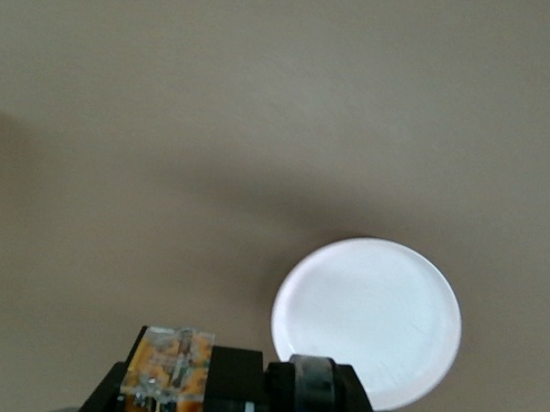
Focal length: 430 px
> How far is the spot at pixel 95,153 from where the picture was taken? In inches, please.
Roughly 17.6 inches.
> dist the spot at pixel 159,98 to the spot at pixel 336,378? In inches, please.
Just about 14.4 inches.
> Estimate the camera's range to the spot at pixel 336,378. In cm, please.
13.6 centimeters or so.
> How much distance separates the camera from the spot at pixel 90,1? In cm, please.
Its depth is about 42.9 centimeters.
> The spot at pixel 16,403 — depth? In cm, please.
49.7 centimeters or so.
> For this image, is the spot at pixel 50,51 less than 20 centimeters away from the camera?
no
